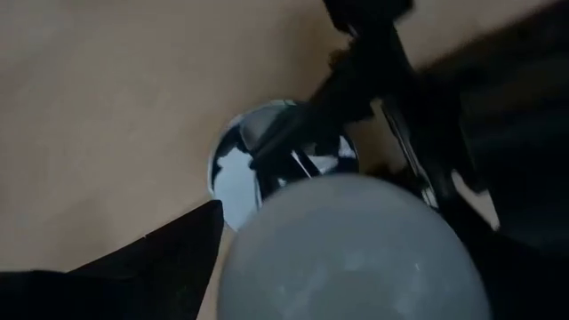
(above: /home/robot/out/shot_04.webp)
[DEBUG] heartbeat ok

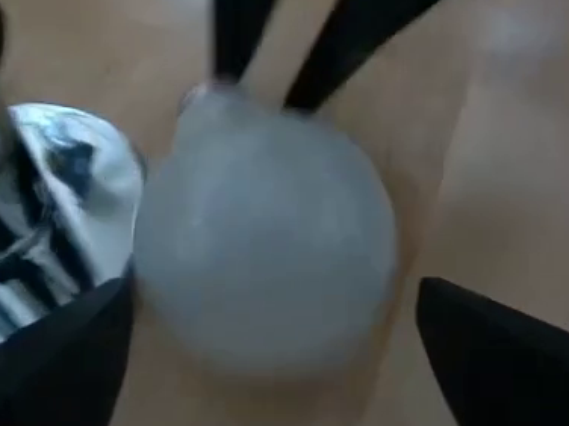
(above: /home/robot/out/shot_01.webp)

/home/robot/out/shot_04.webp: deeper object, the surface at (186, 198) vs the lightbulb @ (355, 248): The surface at (186, 198).
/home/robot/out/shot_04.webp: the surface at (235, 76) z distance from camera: 191 mm.
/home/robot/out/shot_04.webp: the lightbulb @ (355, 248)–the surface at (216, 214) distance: 54 mm.
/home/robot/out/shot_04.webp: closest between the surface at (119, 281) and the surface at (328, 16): The surface at (119, 281).
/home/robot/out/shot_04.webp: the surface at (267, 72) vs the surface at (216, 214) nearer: The surface at (216, 214).
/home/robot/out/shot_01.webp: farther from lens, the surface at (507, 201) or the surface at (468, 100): The surface at (468, 100).
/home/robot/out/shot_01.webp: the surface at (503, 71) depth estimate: 224 mm.
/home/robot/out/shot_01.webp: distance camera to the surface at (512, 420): 76 mm.
